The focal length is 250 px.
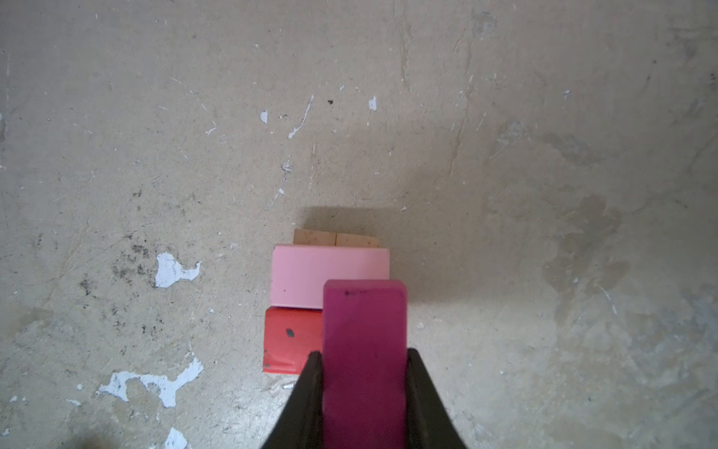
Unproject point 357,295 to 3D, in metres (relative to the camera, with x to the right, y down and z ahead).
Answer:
(0.000, 0.024, 0.088)

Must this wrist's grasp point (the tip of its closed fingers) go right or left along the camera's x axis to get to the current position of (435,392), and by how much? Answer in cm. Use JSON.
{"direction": "right", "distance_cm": 2.3}

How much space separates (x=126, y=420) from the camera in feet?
0.52

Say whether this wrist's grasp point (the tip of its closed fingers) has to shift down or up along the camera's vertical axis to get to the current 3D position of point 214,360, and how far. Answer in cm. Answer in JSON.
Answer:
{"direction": "down", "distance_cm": 3.0}

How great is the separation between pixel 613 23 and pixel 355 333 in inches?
9.19

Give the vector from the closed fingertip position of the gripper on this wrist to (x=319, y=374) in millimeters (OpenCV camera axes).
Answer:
(-12, -4, -11)

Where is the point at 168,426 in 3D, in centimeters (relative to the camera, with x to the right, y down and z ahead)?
(-11.8, 11.8, 15.6)

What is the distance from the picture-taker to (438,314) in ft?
0.50

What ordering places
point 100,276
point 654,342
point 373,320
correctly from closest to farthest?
point 373,320
point 654,342
point 100,276

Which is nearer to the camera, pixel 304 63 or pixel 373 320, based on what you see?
pixel 373 320

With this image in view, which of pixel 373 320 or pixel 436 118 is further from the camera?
pixel 436 118

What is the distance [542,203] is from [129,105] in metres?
0.28

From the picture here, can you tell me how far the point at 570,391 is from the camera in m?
0.14

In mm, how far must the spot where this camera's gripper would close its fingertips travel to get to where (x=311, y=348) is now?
40

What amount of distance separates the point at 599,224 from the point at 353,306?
0.526 ft

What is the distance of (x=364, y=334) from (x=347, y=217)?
0.273 feet

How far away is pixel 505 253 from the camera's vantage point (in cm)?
15.2

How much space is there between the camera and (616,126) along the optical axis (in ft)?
0.50

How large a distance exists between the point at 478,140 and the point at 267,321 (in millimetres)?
156

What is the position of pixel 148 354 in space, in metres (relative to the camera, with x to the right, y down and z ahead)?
(-0.133, 0.078, 0.160)

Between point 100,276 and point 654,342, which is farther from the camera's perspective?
point 100,276

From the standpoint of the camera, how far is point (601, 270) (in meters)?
0.15

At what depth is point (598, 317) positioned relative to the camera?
0.15 meters

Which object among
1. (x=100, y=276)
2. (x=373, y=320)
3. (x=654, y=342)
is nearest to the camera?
(x=373, y=320)

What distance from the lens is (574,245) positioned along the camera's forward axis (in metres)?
0.15

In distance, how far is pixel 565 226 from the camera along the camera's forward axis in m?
0.15

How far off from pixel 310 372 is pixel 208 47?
7.94 inches
